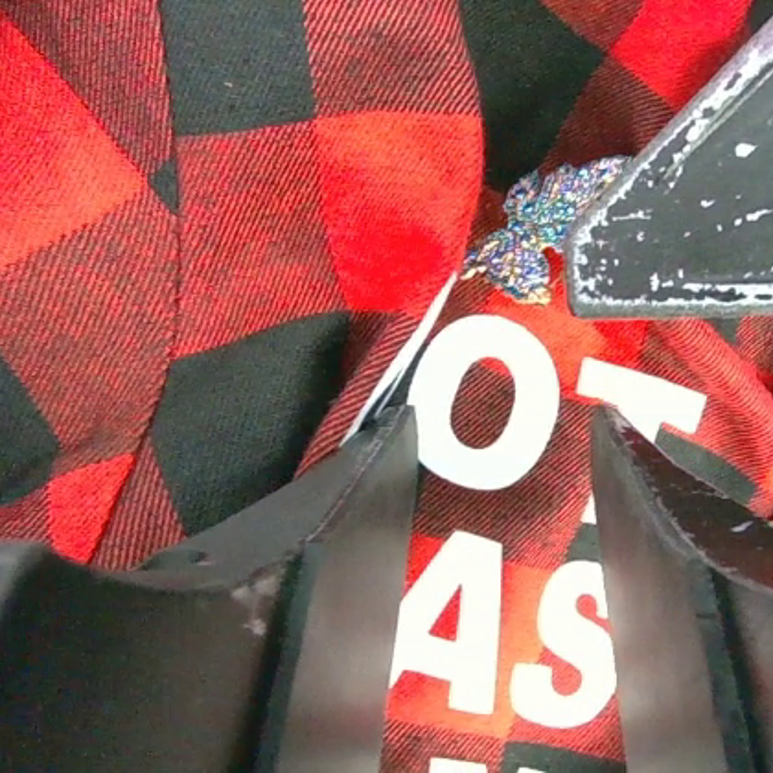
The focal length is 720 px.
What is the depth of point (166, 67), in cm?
11.5
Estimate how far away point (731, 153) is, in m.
0.09
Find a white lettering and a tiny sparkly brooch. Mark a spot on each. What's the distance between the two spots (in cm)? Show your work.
White lettering: at (468, 565), depth ≈ 15.3 cm
Tiny sparkly brooch: at (545, 203), depth ≈ 15.0 cm
Offset in the image plane ≈ 7.8 cm
Depth offset = 15.3 - 15.0 = 0.3 cm
Straight-line distance = √(offset in the image plane² + depth offset²) = √(7.8² + 0.3²) = 7.8 cm
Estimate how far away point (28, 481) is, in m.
0.12
